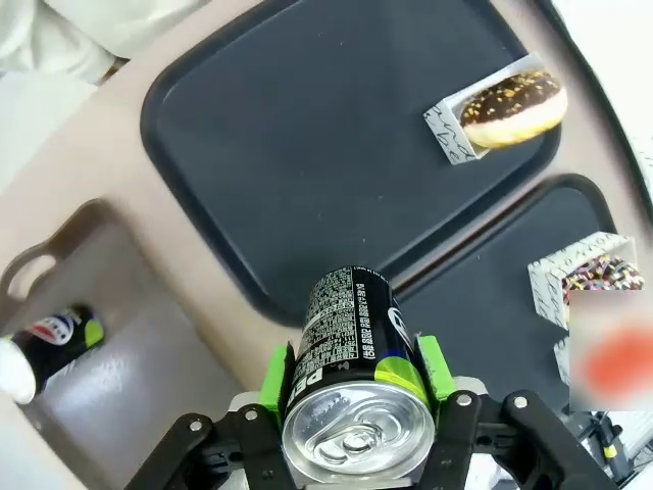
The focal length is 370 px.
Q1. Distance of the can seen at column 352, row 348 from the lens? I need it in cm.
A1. 12.5 centimeters

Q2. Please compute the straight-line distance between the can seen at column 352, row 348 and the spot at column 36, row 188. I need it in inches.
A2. 14.4 inches

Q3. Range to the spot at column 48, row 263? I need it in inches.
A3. 11.8 inches

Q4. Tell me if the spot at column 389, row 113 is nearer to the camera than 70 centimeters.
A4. yes

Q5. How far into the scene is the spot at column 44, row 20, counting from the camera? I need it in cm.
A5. 26.3 centimeters

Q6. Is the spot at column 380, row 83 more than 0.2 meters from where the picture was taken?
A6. yes

